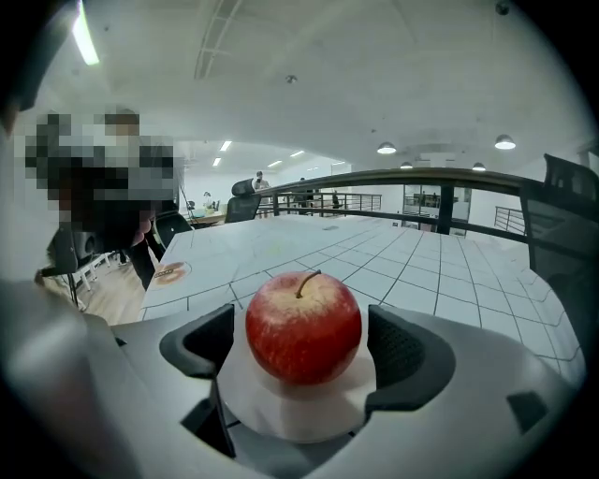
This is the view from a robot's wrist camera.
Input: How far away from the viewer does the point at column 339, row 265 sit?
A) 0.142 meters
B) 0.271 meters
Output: B)
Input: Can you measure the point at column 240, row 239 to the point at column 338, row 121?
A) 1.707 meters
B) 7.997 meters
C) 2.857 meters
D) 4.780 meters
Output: D)
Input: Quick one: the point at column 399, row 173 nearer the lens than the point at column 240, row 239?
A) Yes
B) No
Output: B)
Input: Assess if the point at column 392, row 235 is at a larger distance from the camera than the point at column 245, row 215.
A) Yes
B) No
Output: B)
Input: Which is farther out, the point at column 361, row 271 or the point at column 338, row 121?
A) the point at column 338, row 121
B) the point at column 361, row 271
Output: A)
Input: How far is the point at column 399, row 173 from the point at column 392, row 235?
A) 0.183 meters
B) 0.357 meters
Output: B)
